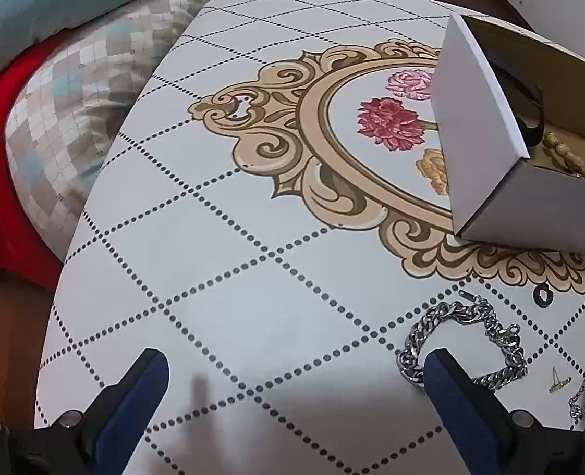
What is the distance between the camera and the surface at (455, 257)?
153mm
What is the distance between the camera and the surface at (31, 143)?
199mm
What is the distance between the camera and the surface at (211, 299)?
153mm
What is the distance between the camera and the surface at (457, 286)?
147mm
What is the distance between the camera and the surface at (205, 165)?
187mm
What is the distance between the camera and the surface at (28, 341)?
579mm
